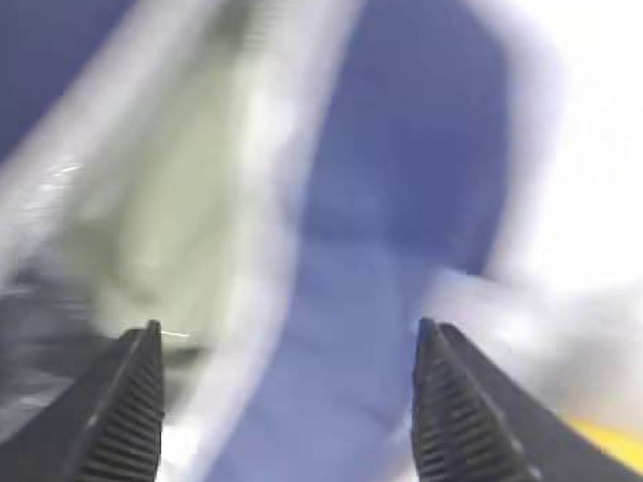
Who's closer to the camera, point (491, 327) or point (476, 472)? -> Point (476, 472) sits closer.
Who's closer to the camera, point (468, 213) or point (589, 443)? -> Point (589, 443) sits closer.
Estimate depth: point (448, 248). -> Approximately 266 millimetres.
